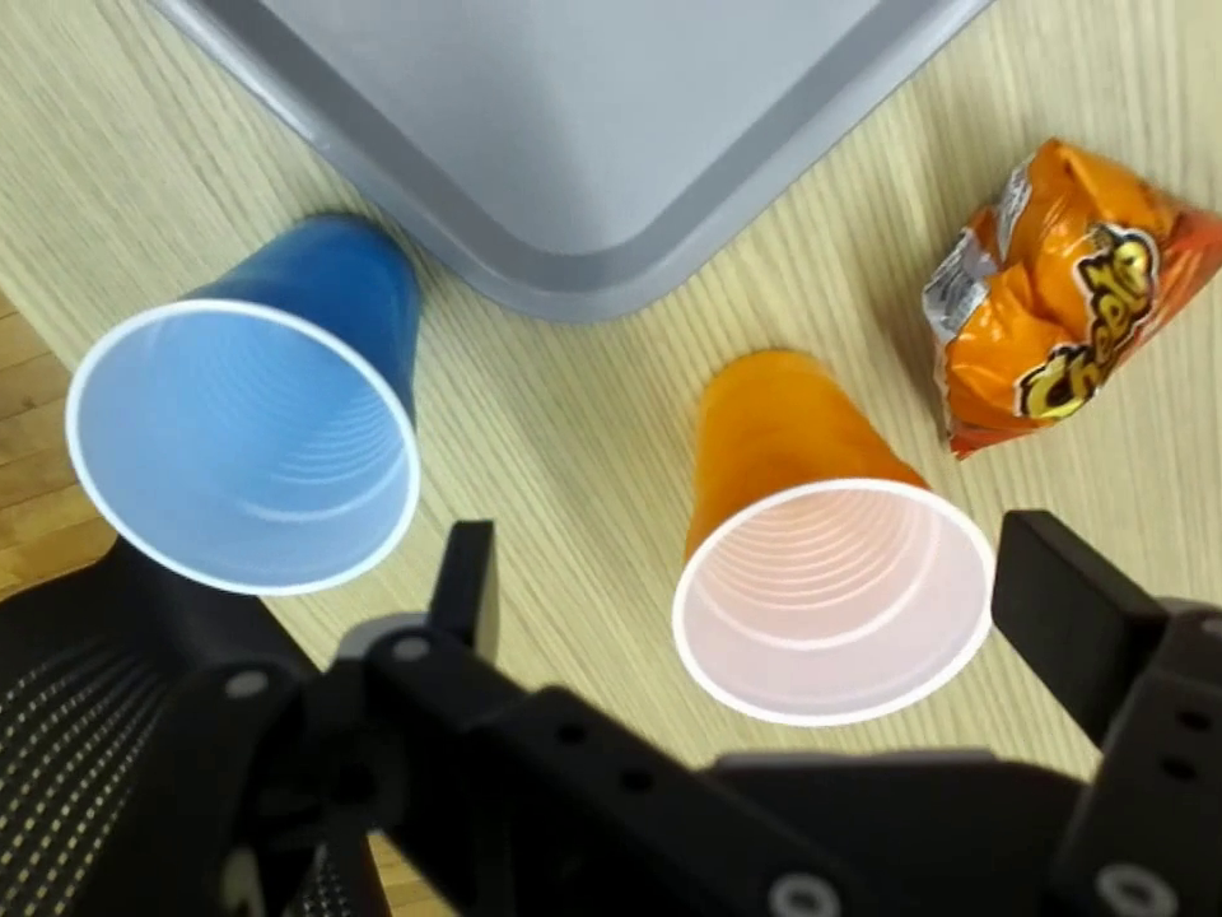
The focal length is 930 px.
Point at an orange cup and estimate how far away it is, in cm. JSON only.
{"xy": [833, 619], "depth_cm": 31.8}
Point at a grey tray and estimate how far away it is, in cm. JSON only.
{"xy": [572, 135], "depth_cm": 31.4}
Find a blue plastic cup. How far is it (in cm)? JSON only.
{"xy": [238, 403], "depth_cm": 30.2}
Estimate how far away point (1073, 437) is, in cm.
37.3
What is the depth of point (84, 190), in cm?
32.9
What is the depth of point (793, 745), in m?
0.47
